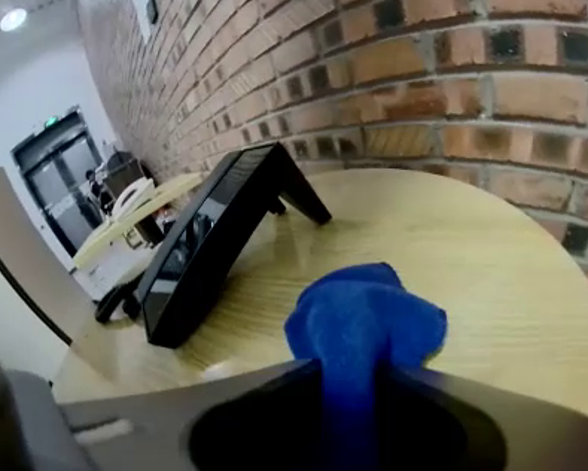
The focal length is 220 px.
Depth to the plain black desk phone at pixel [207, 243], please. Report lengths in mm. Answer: 179 mm, roughly.
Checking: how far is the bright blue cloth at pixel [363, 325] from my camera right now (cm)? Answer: Roughly 9.9 cm from the viewpoint.
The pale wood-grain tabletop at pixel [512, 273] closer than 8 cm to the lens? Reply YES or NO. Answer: NO.
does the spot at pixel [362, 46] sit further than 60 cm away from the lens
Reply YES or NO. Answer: NO.
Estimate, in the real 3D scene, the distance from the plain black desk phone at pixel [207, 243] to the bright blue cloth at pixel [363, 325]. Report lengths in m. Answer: I'd say 0.134 m.
